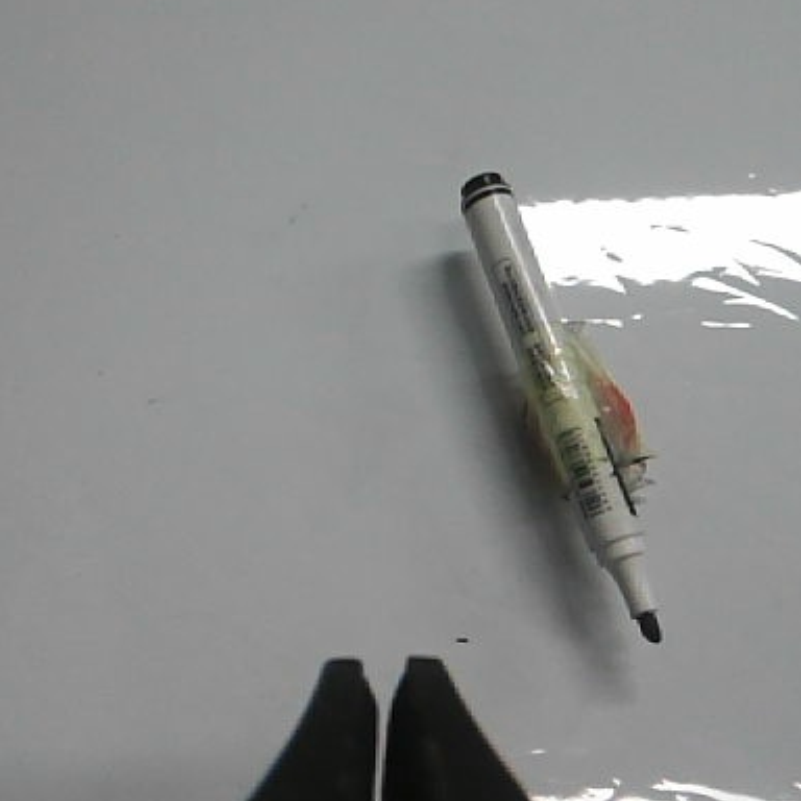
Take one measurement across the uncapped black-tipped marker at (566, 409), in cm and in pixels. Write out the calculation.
Physical span ≈ 13.2 cm
Edge pixels: (486, 173), (645, 637)
Span in pixels = sqrt((645 - 486)^2 + (637 - 173)^2) = 490 px
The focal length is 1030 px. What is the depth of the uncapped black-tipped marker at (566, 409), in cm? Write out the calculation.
Distance = focal length * physical span / span in pixels = 1030 * 13.2 / 490 = 27.7 cm
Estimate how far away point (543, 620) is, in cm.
27.4
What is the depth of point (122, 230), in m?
0.313
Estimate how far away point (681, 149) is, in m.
0.320
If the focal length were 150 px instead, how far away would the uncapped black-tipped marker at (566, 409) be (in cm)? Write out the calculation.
Distance = focal length * physical span / span in pixels = 150 * 13.2 / 490 = 4.0 cm
